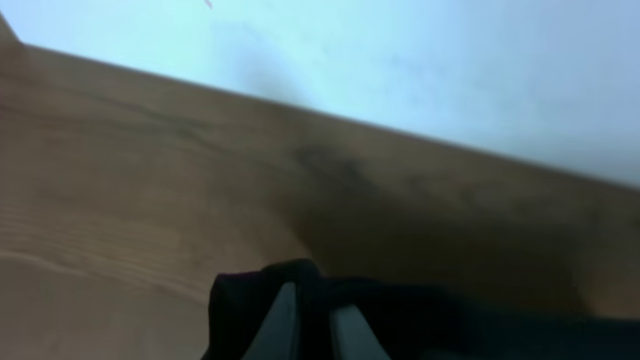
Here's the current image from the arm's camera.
Find the distance between the point at 618,191 and the camera.
[A] 512 centimeters [B] 66 centimeters [C] 259 centimeters [D] 131 centimeters

[B]

Checking: how far is the point at 322,88 from the point at 176,101?
[A] 25 centimeters [B] 7 centimeters [C] 13 centimeters [D] 3 centimeters

[A]

How far are the point at 625,149 and the point at 368,179 from each other?
[A] 45 centimeters [B] 97 centimeters [C] 207 centimeters

[A]

Along the viewing direction, how far away is the point at 473,199?
[A] 39 centimeters [B] 59 centimeters

[B]

In this picture, how far from the camera is the point at 625,149?
[A] 60 centimeters [B] 117 centimeters

[A]

I'd like the distance from the camera to the point at 176,101.
[A] 59 centimeters [B] 30 centimeters [C] 16 centimeters [D] 115 centimeters

[A]

For this image, determine the depth of the point at 322,88.
[A] 182 centimeters [B] 104 centimeters [C] 34 centimeters [D] 59 centimeters

[D]

